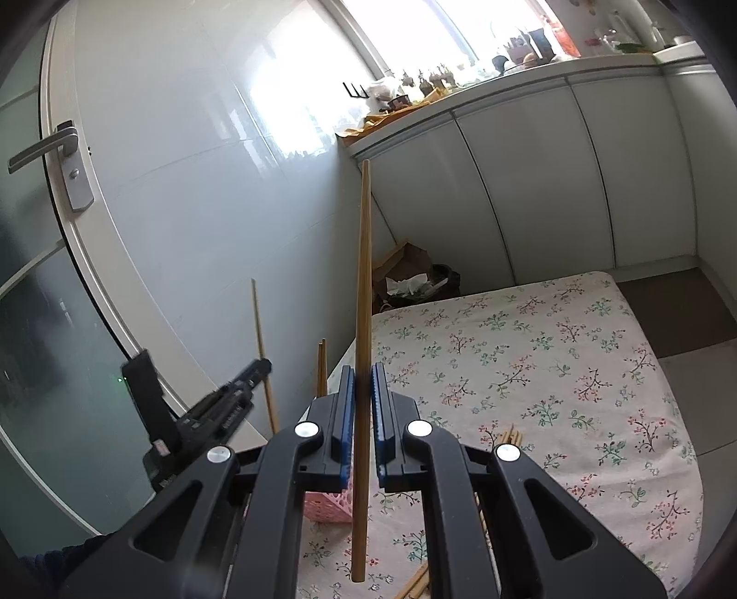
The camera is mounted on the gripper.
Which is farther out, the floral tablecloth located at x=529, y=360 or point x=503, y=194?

point x=503, y=194

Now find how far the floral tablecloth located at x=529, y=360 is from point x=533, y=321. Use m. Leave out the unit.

0.088

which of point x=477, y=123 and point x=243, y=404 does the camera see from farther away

point x=477, y=123

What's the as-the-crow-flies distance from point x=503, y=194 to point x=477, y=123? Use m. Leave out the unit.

0.237

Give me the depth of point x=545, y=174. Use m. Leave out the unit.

0.655

